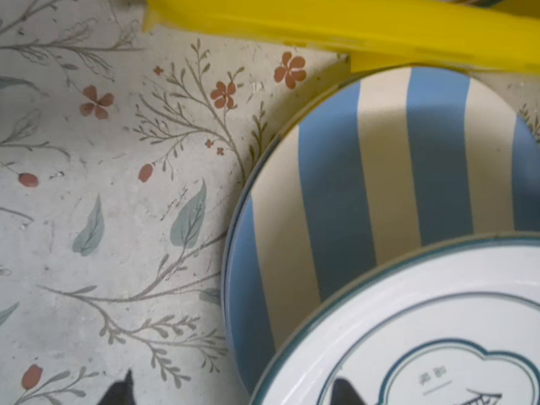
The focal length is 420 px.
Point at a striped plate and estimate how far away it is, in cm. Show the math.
Position in the image: (406, 162)
Edges: (224, 276), (521, 120)
Size in pixels = √((521 − 224)² + (276 − 120)²) = 335 px
Real size ≈ 17.9 cm
Depth = focal length × real size ÷ size in pixels = 420 × 17.9 ÷ 335 = 22.4 cm
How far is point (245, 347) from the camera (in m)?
0.204
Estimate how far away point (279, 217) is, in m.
0.202
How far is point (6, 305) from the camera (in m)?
0.183
